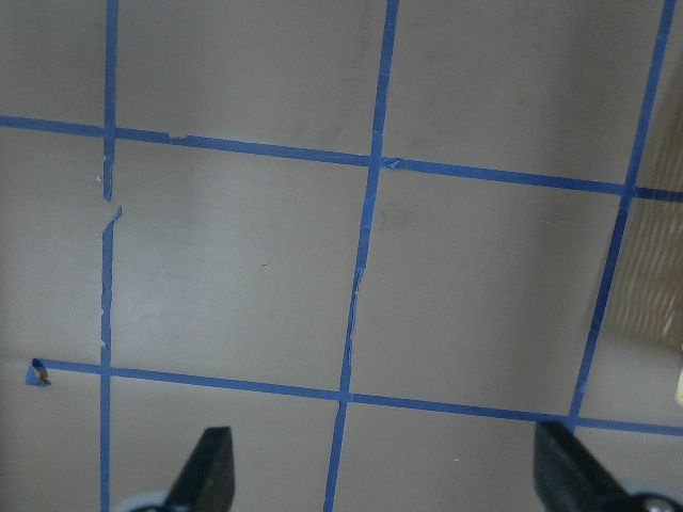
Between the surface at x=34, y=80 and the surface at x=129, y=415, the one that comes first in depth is the surface at x=34, y=80.
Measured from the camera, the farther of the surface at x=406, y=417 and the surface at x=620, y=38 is the surface at x=406, y=417.
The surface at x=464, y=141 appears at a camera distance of 45.4cm.
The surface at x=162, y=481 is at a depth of 53.8cm.
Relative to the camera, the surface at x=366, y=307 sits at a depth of 49.1cm.
